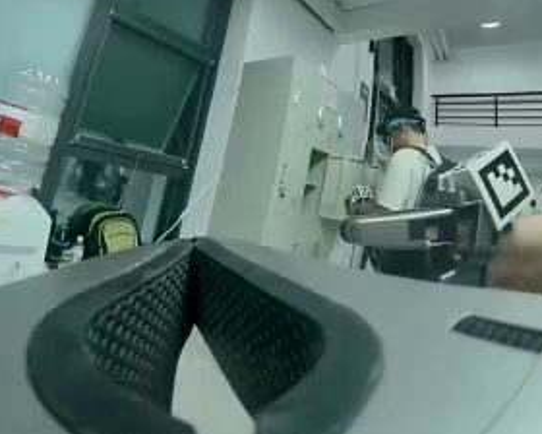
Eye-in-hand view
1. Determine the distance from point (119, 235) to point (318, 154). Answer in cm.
Roughly 134.6 cm.
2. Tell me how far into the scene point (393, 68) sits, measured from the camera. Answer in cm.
Point (393, 68) sits about 519.0 cm away.
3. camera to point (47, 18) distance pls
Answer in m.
0.967 m, roughly.
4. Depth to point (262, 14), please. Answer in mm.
Maybe 1756 mm.
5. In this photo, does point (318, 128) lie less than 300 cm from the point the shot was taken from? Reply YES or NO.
YES
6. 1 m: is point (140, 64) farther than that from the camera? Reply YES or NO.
YES
